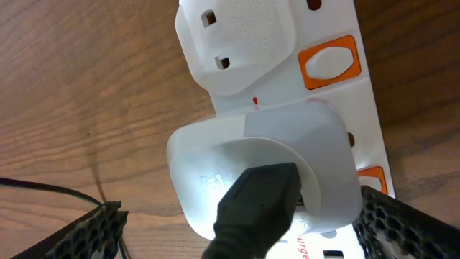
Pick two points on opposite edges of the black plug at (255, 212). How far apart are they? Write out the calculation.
Real span ≈ 1.6 cm
Opposite edges: (220, 202), (290, 223)
Span in pixels = √((290 − 220)² + (223 − 202)²) = 73 px
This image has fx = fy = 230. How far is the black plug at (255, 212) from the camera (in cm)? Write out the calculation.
Depth = focal length × real span ÷ span in pixels = 230 × 1.6 ÷ 73 = 5.0 cm
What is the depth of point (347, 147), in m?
0.069
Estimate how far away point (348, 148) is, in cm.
6.9
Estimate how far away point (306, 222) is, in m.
0.073
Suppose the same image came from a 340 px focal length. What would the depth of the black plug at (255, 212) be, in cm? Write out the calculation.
Depth = focal length × real span ÷ span in pixels = 340 × 1.6 ÷ 73 = 7.5 cm
